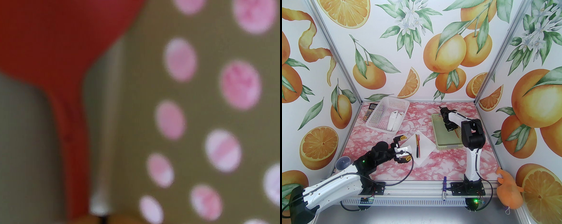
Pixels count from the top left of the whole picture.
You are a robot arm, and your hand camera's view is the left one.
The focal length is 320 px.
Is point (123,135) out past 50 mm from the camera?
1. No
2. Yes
2. Yes
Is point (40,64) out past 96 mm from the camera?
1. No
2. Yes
1. No
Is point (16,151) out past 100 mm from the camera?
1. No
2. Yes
1. No
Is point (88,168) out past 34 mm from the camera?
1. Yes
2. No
1. Yes
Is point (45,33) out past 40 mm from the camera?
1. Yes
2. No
1. Yes
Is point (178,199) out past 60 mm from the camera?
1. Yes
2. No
1. Yes
